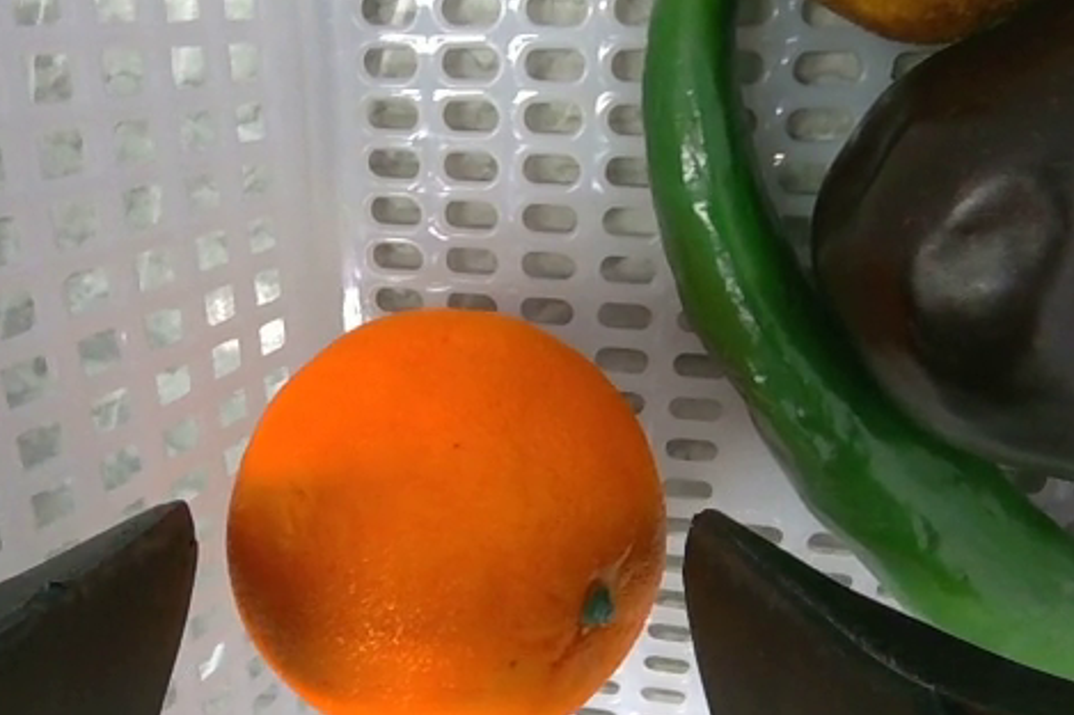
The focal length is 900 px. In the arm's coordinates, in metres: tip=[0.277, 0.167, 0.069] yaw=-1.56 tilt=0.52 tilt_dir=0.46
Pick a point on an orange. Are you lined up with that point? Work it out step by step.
Orange: pixel (449, 507)
Where the gripper would land: (432, 528)
Gap right in the image: about 0.006 m
Gap up in the image: about 0.012 m
Image right, in the arm's axes = (cos(yaw), sin(yaw)) = (cos(-1.56), sin(-1.56)) = (0.011, -1.000)
Image up, in the arm's axes = (-sin(yaw), cos(yaw)) = (1.000, 0.011)
Move = gap right * image right + gap up * image up = 0.006 * (0.011, -1.000) + 0.012 * (1.000, 0.011) = (0.012, -0.006) m
New position = tip + move = (0.277, 0.167) + (0.012, -0.006) = (0.289, 0.161) m
Distance to move = sqrt(0.012^2 + (-0.006)^2) = 0.013 m
Lined up (within 0.02 m)? 0.013 < 0.02, so yes
